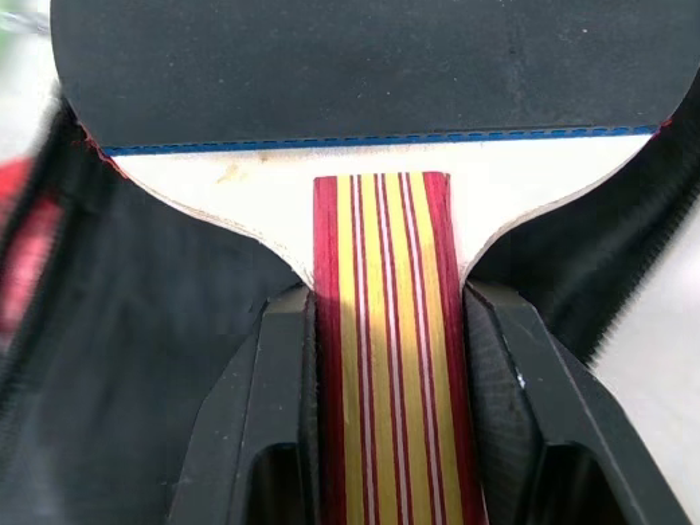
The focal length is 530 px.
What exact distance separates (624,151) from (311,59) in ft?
0.22

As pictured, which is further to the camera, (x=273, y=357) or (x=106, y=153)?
(x=106, y=153)

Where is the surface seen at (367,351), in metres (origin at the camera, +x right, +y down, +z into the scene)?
(0.003, 0.014, 0.083)

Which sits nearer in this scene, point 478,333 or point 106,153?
point 478,333

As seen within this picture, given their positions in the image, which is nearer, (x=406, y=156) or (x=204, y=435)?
(x=204, y=435)

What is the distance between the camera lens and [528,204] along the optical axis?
102 mm

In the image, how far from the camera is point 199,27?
115mm

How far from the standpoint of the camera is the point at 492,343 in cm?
7.5

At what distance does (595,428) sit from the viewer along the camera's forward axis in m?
0.06

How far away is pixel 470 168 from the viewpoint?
10.6cm

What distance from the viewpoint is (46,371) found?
5.39 inches

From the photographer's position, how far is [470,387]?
0.272 feet

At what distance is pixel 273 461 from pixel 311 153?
6.6cm

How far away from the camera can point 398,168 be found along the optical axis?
106mm

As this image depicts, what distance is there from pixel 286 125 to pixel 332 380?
0.184 ft

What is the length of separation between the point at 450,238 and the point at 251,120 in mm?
49

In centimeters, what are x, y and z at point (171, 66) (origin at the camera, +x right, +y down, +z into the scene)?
(-3.9, -4.3, 11.3)

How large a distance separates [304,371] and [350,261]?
0.090ft

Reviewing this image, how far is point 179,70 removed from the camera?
0.370ft

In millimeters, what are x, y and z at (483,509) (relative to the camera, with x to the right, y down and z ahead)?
(19, 36, 79)

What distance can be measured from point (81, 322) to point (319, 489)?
9.9cm
